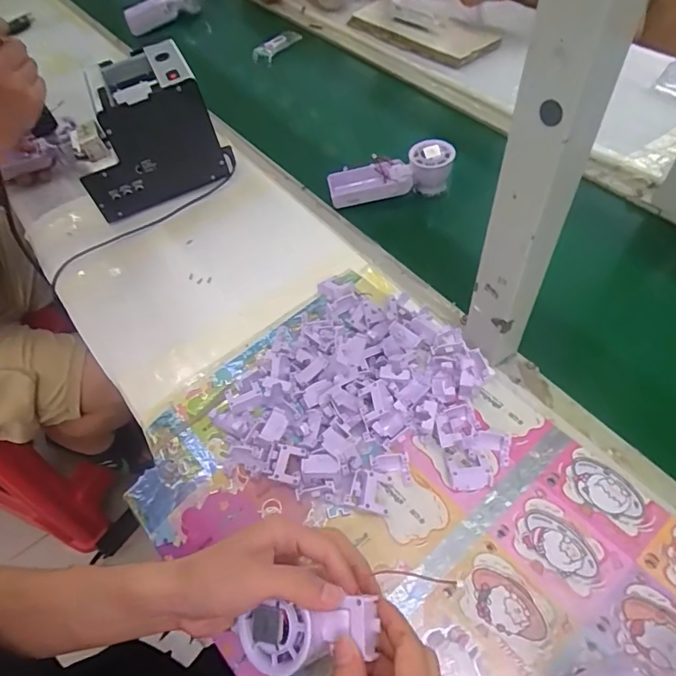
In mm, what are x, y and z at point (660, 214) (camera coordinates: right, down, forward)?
(407, -156, 652)

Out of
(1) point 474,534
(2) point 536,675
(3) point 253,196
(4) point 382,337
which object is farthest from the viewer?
(3) point 253,196

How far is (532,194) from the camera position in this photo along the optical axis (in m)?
0.35

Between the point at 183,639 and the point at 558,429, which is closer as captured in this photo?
the point at 558,429

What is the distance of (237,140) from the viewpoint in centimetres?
81.4

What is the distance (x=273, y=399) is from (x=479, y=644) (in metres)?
0.27

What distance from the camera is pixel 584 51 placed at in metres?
0.28

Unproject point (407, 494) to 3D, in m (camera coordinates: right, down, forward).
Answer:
(0.061, 0.138, 0.443)

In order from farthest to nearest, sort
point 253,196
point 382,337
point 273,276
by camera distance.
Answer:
point 253,196, point 273,276, point 382,337

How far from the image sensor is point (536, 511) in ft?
1.40

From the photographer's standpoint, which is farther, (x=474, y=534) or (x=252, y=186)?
(x=252, y=186)

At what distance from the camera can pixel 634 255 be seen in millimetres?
705

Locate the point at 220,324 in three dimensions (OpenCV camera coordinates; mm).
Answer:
(-134, -15, 572)

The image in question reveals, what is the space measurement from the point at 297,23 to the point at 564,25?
1.08 meters

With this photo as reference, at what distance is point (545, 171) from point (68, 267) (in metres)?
0.60

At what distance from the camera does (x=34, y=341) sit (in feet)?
2.59

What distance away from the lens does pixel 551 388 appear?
1.641 feet

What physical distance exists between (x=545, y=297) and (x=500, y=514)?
1.534 feet

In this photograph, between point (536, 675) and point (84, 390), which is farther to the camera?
point (84, 390)

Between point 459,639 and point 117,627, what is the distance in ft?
0.81

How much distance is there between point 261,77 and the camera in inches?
40.31

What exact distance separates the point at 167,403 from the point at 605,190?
625mm

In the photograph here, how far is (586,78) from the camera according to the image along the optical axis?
28.6 centimetres
